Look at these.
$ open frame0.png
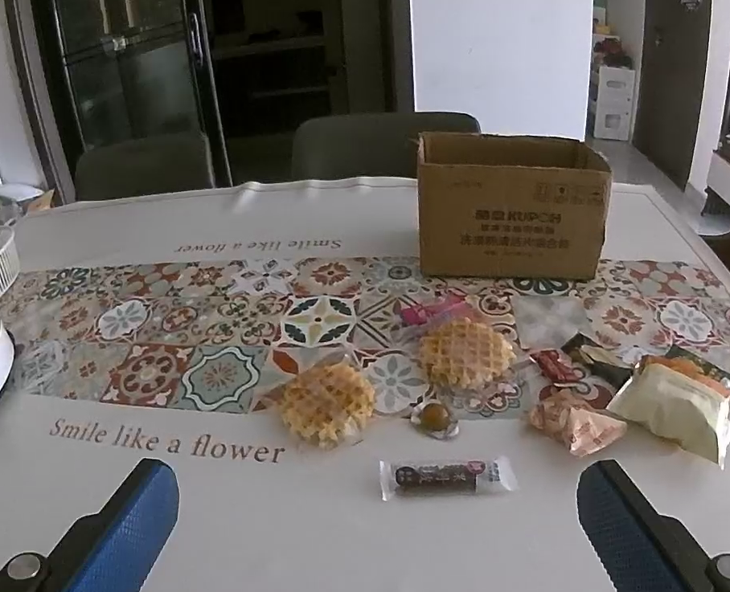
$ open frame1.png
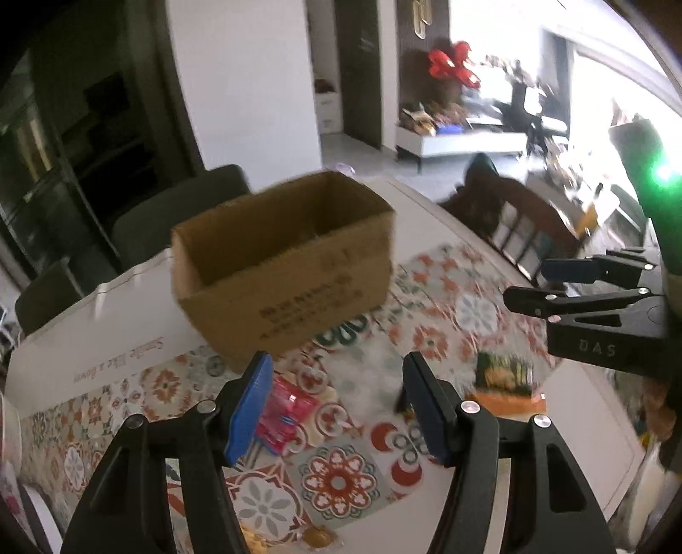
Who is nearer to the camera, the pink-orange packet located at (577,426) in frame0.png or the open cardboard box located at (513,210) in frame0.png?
the pink-orange packet
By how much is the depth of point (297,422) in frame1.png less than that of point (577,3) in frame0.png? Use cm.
102.8 cm
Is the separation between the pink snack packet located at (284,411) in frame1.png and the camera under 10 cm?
no
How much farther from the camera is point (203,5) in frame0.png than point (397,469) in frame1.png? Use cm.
125.7 cm
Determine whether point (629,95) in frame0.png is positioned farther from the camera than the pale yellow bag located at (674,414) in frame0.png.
yes
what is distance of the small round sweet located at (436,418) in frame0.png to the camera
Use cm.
42.5 cm
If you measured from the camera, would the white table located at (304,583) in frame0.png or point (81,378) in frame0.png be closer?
the white table located at (304,583) in frame0.png
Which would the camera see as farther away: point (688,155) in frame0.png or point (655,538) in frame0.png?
point (688,155) in frame0.png
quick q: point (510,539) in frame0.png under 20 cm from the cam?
no
